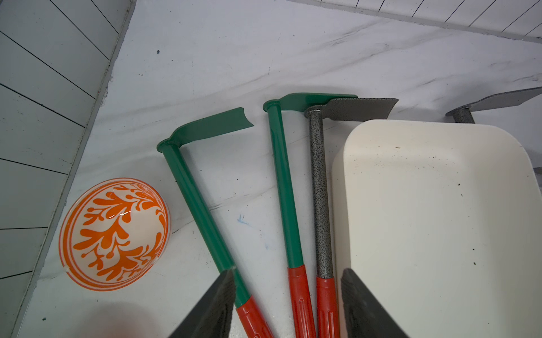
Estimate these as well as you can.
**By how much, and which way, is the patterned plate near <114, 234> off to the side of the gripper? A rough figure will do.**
Left 21 cm

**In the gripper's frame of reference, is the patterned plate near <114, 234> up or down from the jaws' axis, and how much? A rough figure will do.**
Down 9 cm

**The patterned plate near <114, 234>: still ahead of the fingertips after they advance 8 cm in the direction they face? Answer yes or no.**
Yes

